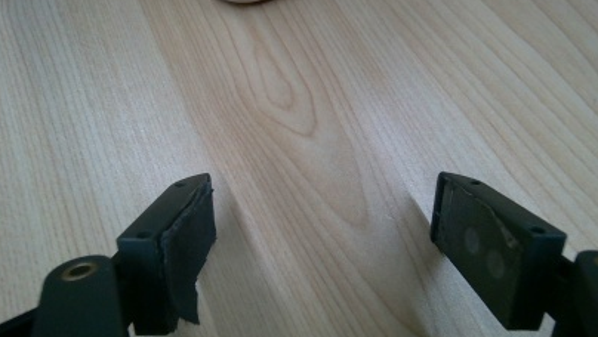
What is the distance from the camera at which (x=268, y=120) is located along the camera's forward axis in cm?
11.8

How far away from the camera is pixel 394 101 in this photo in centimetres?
12.2

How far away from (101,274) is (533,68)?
0.520 feet

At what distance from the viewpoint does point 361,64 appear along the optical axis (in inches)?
5.01

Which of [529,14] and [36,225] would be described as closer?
[36,225]

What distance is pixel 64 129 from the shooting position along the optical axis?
0.115 meters

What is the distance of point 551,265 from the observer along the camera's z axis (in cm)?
5.9

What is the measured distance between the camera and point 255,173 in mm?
111

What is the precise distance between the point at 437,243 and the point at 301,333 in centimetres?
5.1

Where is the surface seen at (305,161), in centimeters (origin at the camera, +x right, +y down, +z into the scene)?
(0.2, -0.2, 11.3)

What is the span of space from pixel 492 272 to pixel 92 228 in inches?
4.46

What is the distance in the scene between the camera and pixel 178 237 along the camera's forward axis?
0.065 m

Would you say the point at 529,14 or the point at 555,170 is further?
the point at 529,14

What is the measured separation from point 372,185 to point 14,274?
116 mm

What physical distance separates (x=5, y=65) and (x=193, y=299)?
0.408 ft

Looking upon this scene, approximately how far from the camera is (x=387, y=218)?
0.107 metres

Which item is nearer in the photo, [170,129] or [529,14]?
[170,129]

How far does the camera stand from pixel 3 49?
126 mm

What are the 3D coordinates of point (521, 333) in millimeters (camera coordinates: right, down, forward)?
(57, 42, 82)

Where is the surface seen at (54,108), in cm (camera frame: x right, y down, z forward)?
(-9.0, -2.2, 11.7)

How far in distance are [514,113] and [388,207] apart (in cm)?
6.3
